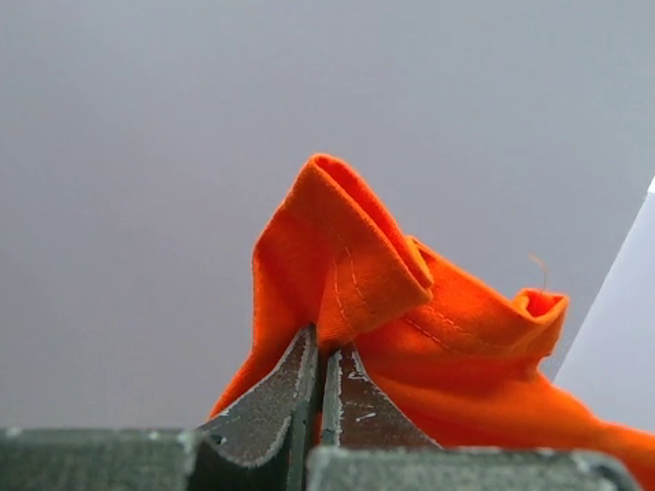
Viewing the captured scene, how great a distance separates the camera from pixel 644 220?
991mm

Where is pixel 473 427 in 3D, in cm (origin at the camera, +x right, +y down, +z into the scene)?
(4.7, 5.8, 16.7)

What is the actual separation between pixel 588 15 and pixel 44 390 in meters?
0.941

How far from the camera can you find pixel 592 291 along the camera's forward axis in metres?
1.014

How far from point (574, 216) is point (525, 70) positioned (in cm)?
28.6

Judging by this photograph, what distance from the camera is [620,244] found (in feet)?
3.307

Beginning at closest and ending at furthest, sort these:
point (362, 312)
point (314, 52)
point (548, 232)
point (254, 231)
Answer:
1. point (362, 312)
2. point (314, 52)
3. point (254, 231)
4. point (548, 232)

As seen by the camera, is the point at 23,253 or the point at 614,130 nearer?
the point at 23,253

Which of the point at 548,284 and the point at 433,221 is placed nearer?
the point at 433,221

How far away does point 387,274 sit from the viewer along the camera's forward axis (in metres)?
0.131

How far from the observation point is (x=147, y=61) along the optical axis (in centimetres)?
60.0

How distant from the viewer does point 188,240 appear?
68.6 cm

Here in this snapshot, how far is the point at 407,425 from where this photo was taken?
0.262 feet

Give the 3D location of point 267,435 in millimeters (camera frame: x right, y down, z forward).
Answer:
(-9, 27, 76)

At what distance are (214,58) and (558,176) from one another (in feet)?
1.929

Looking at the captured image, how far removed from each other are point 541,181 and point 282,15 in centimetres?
49.8

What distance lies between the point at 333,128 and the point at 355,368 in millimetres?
620

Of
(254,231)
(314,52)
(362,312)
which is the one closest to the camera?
(362,312)

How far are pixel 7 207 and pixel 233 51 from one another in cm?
30.5

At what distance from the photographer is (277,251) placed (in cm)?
14.0

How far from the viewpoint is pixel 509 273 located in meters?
0.907

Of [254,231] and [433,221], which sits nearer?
[254,231]

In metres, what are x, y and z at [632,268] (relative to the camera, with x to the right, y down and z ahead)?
(0.574, 0.042, 0.980)
